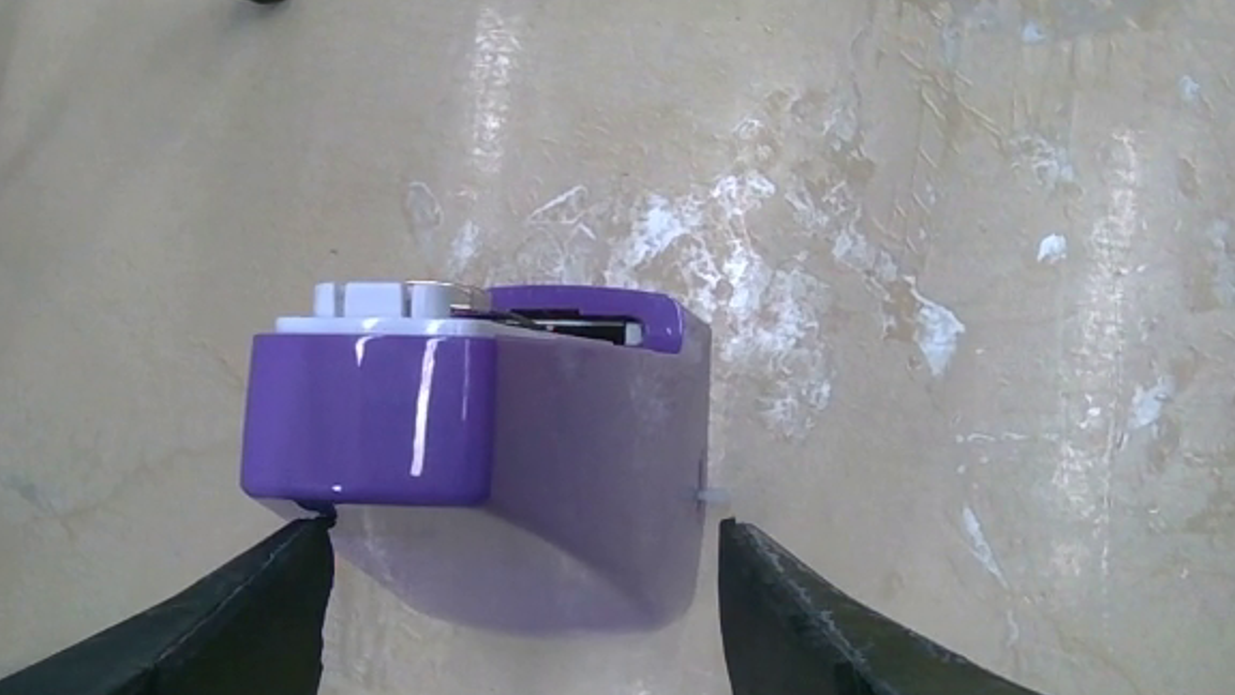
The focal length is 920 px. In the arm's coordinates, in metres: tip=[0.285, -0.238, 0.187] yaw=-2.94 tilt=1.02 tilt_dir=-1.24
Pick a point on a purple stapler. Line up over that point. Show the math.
Purple stapler: at (479, 421)
Spot straight below the gripper: (522, 538)
Offset right in the picture ≈ -0.002 m
Offset up in the picture ≈ 0.017 m
Picture right, in the arm's axes = (cos(yaw), sin(yaw)) = (cos(-2.94), sin(-2.94)) = (-0.980, -0.200)
Picture up, in the arm's axes = (-sin(yaw), cos(yaw)) = (0.200, -0.980)
Move = offset right × picture right + offset up × picture up = -0.002 × (-0.980, -0.200) + 0.017 × (0.200, -0.980) = (0.005, -0.016) m
Target = tip + move = (0.285, -0.238) + (0.005, -0.016) = (0.290, -0.254) m
Length of the move = √(0.005² + (-0.016)²) = 0.017 m
Lined up before moving (within 0.02 m)? 0.017 < 0.02, so yes
